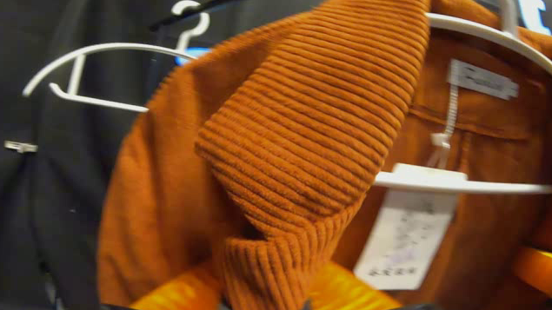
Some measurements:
nearer item, the surface at column 252, row 61 vs the surface at column 28, row 102:
The surface at column 252, row 61
nearer item, the surface at column 75, row 16 vs the surface at column 161, row 168:
The surface at column 161, row 168
viewer distance to the surface at column 434, row 39:
12 cm
the surface at column 165, row 174 camera range:
11 cm
real distance the surface at column 252, row 61 to the surface at column 28, row 102:
102 cm
